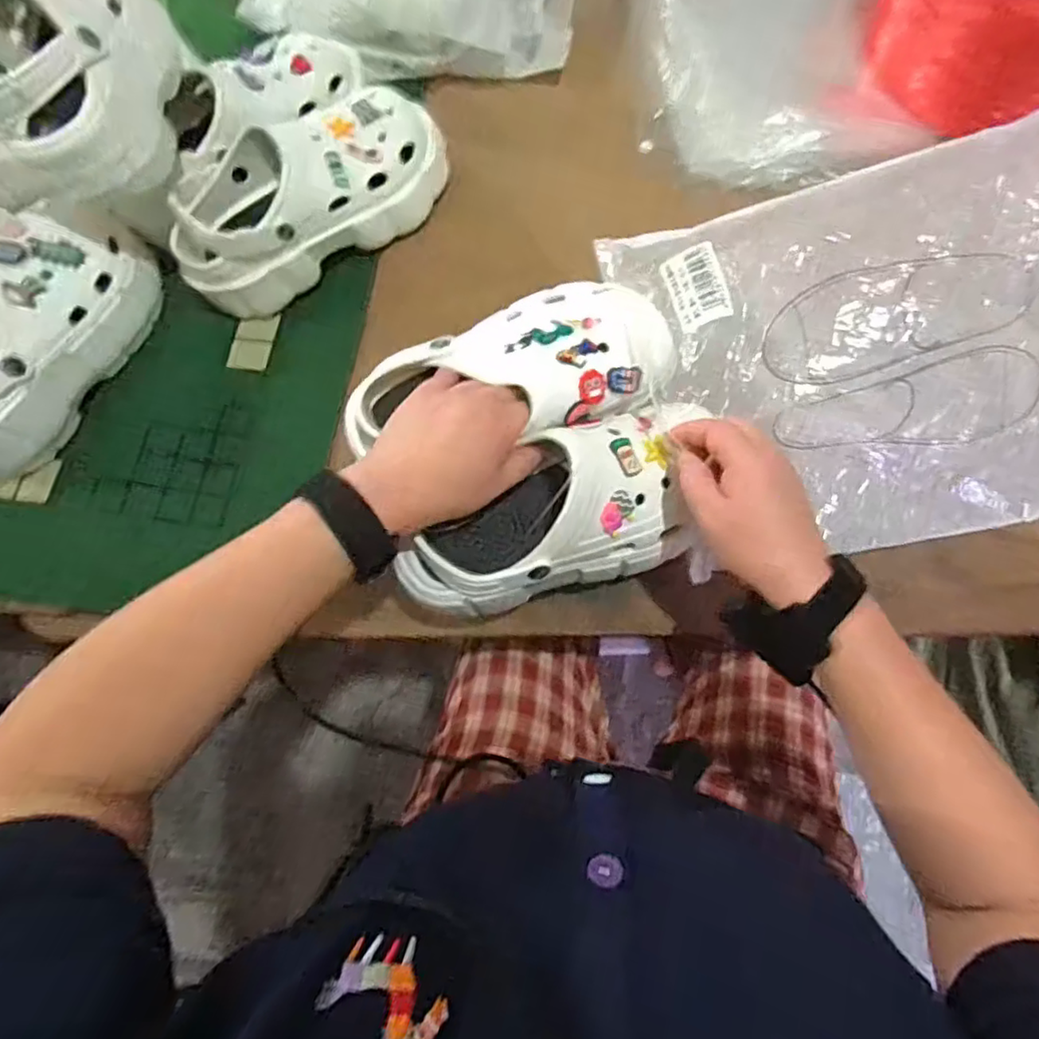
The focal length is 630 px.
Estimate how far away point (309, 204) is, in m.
0.540
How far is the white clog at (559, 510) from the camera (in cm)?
44.0
